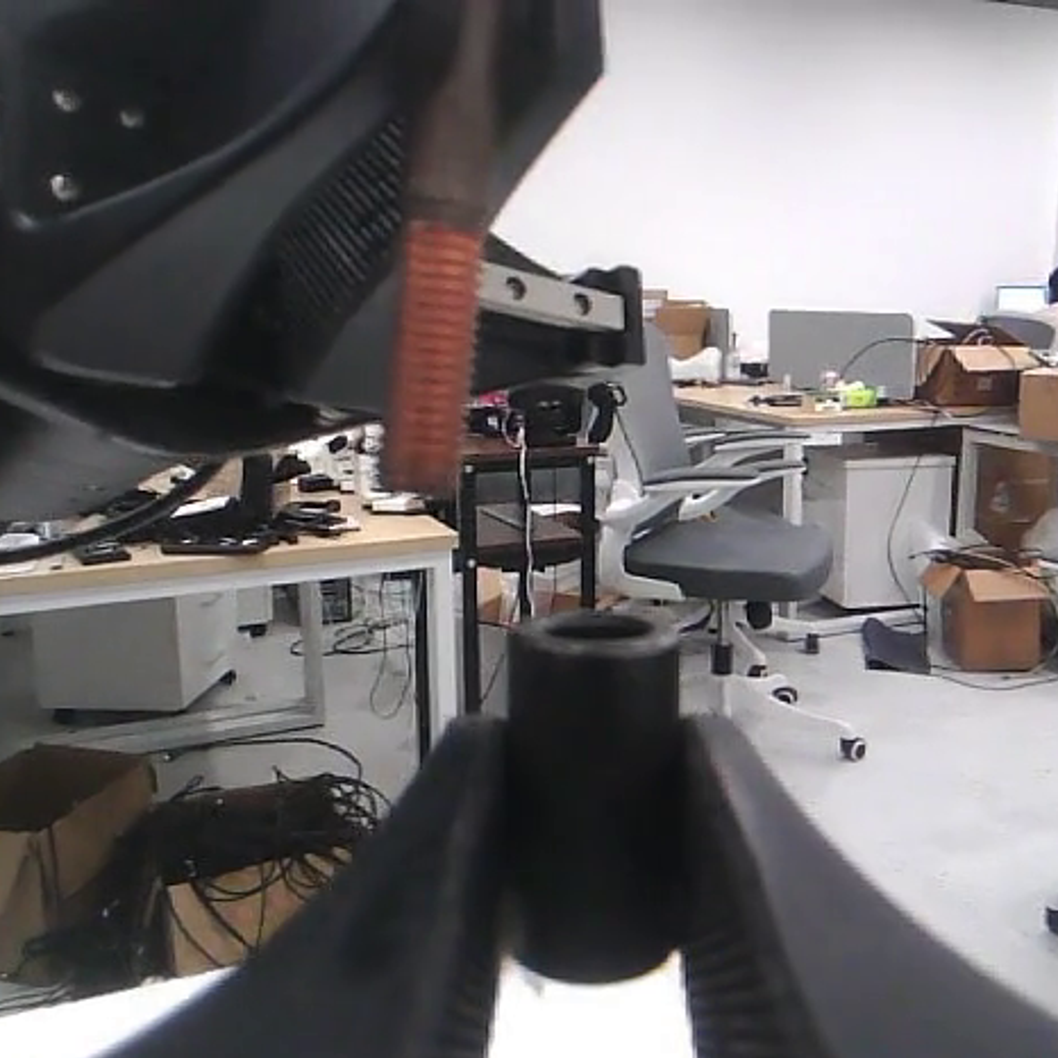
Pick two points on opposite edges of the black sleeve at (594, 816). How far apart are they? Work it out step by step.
Physical size ≈ 3.4 cm
Endpoints: (594, 611), (594, 984)
Size in the image = 984 - 611 = 373 px
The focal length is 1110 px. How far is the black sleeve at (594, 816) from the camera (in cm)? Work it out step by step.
Depth = focal length × physical size / size in the image = 1110 × 3.4 / 373 = 10.1 cm
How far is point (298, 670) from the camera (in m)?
3.07
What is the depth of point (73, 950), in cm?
174.5
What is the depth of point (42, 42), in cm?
13.1
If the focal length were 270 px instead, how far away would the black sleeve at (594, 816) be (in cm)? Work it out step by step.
Depth = focal length × physical size / size in the image = 270 × 3.4 / 373 = 2.5 cm
